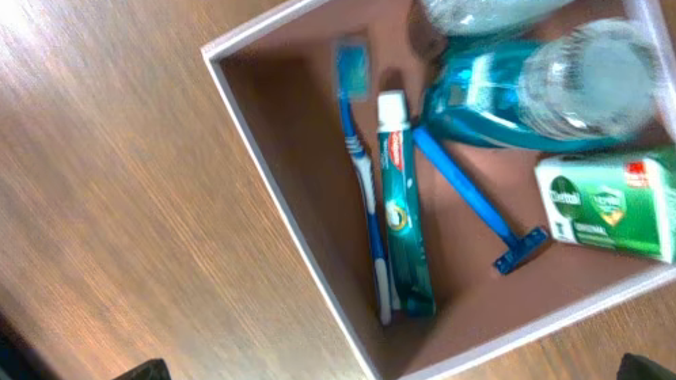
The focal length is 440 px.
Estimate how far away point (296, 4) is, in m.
0.195
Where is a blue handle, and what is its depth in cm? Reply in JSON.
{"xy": [435, 154], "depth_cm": 28.6}
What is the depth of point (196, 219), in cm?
30.7
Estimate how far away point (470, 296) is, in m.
0.301
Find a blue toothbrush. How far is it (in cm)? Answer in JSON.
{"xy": [350, 56], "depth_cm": 28.1}
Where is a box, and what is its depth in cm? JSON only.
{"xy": [504, 310], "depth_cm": 26.0}
